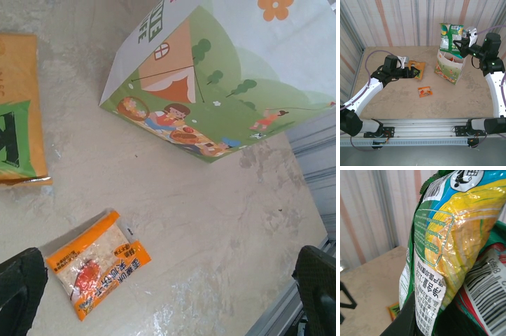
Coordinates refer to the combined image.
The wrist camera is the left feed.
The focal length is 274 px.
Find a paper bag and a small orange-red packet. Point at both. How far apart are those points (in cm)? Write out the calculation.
Paper bag: pixel (239, 105), depth ≈ 30.0 cm
Small orange-red packet: pixel (100, 263), depth ≈ 29.8 cm
Offset across the image ≈ 23.1 cm
Depth offset = 30.0 − 29.8 = 0.2 cm
Distance = √(offset across the image² + depth offset²) = √(23.1² + 0.2²) = 23.1 cm
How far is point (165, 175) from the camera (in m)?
0.406
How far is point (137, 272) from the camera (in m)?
0.337
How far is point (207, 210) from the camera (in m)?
0.437
